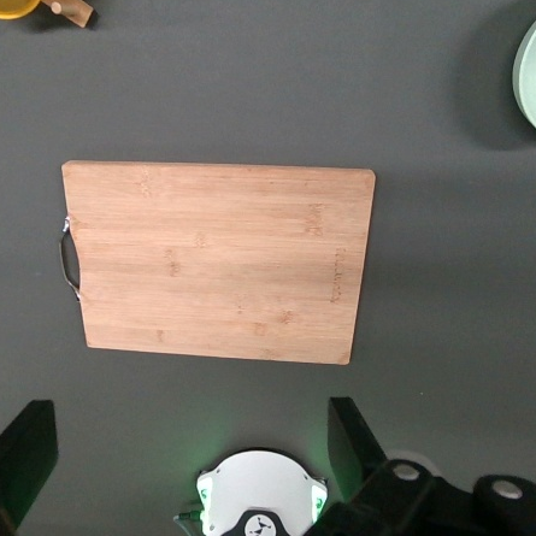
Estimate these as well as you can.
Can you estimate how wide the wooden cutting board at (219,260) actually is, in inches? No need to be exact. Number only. 13
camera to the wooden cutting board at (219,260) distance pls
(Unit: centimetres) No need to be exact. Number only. 53
